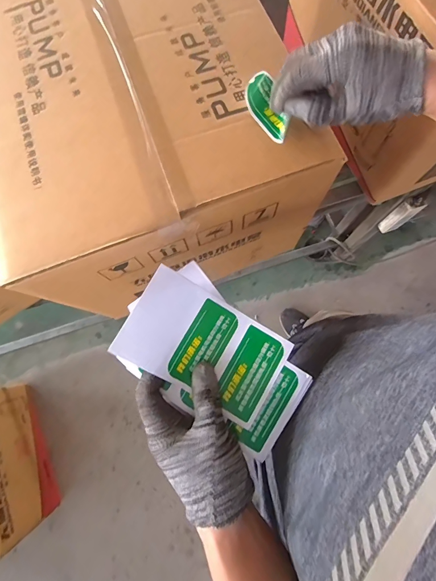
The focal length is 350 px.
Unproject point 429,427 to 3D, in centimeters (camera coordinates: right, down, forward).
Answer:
(13.4, 8.2, 23.4)

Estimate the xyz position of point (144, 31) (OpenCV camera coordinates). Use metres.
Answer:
(-0.089, -0.317, 0.377)

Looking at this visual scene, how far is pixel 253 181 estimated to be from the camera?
1.127ft

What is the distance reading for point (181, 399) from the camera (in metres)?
0.36

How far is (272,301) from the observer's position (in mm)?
1493

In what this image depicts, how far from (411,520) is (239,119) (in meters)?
0.35

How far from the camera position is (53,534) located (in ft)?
4.46

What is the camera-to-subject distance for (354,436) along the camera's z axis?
0.29 m

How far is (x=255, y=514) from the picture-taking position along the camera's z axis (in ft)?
1.17

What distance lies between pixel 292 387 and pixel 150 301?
0.17m

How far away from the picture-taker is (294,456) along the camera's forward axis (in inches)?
13.61

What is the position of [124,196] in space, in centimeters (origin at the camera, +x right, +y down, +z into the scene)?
(-9.5, -10.0, 34.4)

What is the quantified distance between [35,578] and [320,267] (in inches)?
58.08

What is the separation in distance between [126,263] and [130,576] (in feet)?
4.46

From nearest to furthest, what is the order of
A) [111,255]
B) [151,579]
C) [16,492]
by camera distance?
[111,255] → [16,492] → [151,579]

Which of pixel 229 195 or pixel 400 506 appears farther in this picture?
pixel 229 195

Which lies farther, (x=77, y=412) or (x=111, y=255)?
(x=77, y=412)

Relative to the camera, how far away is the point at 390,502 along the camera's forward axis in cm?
22.9

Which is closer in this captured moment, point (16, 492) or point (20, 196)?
point (20, 196)

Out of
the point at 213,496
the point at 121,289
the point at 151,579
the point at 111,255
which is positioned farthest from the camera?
the point at 151,579

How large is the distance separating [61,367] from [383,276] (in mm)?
1354

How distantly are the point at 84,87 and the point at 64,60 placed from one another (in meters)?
0.05

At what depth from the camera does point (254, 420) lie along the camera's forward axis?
366 millimetres
